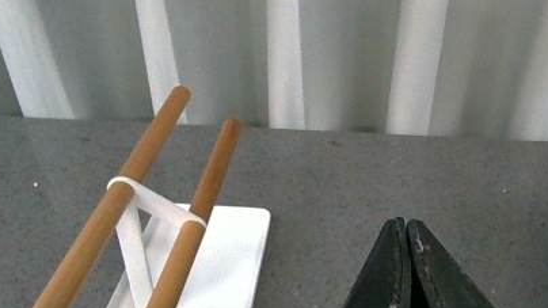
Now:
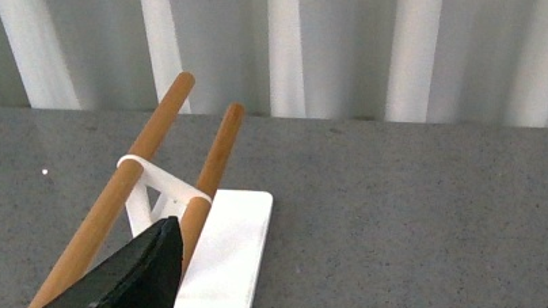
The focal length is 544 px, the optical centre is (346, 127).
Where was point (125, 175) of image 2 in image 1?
[115, 199]
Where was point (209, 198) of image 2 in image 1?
[203, 221]
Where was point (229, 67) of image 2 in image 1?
[227, 76]
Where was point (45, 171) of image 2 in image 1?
[36, 184]
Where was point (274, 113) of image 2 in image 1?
[273, 124]
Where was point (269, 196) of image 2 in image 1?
[266, 212]
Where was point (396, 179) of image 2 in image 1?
[398, 195]
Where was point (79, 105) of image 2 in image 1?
[72, 114]
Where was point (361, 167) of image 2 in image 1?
[361, 182]
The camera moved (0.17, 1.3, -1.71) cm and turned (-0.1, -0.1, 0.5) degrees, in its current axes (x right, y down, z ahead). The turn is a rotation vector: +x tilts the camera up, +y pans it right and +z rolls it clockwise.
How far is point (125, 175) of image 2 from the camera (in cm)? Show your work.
In image 1: (115, 199)
Lens distortion: small
Without the rotation = (115, 199) rotated by (0.1, 0.1, -0.5) degrees = (117, 200)
Disparity in y = 200 − 175 = 25 px
Pixels from centre = 200 − 127 = 73 px
Depth = (focal length × move down − pixels from centre × move ahead) / disparity = (544 × 1.3 − 73 × (-1.71)) / 25 = (707.2 − (-124.83)) / 25 = 832.03 / 25 = 33.3 cm
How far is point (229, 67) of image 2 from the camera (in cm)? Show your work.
In image 1: (227, 76)
Lens distortion: small
Without the rotation = (227, 76) rotated by (0.1, 0.1, -0.5) degrees = (228, 76)
Disparity in y = 76 − 67 = 9 px, too small to triangulate
Estimated depth ≈ 67.4 cm
